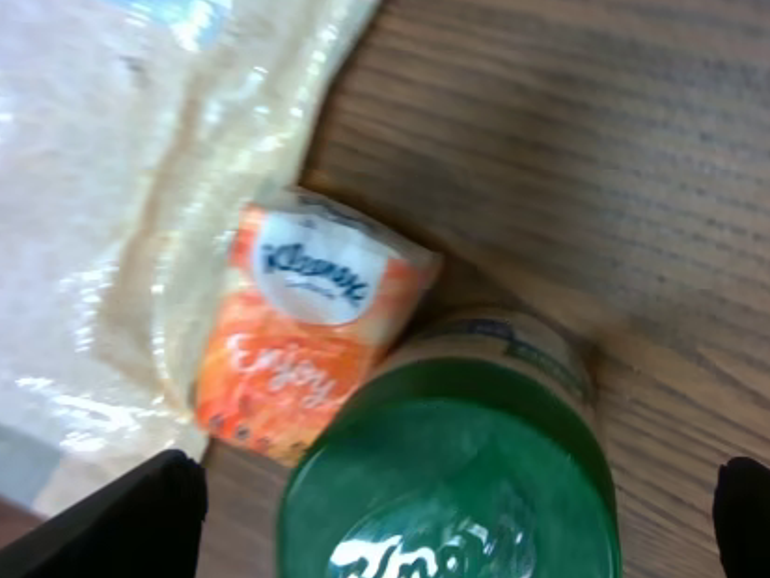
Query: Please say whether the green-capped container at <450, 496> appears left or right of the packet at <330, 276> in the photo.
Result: right
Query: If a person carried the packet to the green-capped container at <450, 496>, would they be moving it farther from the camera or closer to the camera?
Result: closer
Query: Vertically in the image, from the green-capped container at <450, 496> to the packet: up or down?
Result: up
